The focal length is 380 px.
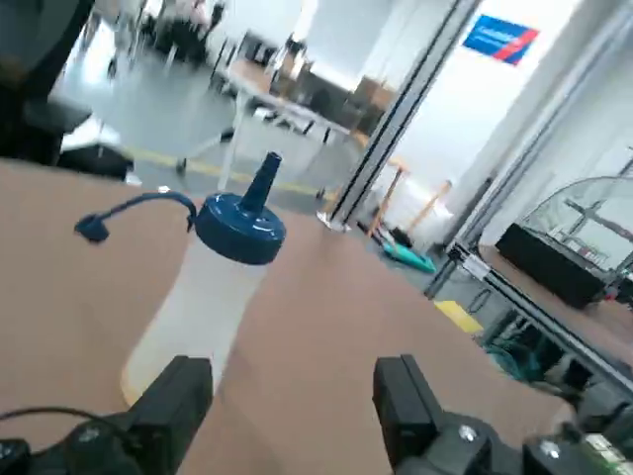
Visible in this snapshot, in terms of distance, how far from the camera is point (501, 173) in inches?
139.79

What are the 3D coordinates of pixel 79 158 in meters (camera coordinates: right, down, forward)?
(-0.961, -0.332, 1.519)

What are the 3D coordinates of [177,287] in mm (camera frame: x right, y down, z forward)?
(-89, 29, 238)

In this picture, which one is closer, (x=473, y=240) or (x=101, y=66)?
(x=473, y=240)

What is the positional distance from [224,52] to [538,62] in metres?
4.36

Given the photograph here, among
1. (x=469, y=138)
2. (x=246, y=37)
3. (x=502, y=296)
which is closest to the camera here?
(x=502, y=296)

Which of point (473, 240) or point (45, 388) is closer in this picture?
point (45, 388)

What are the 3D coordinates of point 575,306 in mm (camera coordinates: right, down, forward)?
(836, 212, 1241)

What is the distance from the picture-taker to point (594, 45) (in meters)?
3.15

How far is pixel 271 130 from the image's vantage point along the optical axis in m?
2.38

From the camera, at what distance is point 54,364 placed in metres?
0.26

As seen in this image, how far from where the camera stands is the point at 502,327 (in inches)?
91.11

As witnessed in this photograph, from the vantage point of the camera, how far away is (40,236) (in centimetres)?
36.0

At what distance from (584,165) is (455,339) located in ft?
10.97

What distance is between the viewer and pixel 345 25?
4954 mm

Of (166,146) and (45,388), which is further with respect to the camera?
(166,146)

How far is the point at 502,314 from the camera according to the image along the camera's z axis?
2.30m

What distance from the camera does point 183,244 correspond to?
0.47m

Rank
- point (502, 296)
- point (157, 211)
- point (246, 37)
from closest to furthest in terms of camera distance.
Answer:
point (157, 211)
point (502, 296)
point (246, 37)

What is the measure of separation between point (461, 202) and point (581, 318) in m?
2.52

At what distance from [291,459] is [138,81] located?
4.58 meters

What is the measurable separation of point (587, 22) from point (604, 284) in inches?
113.77

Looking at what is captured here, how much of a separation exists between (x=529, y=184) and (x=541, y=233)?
2290 mm
